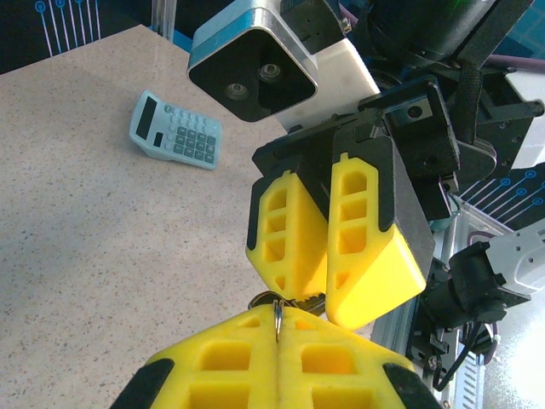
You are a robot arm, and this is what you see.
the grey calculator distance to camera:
54.1 cm
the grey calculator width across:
14.4 cm
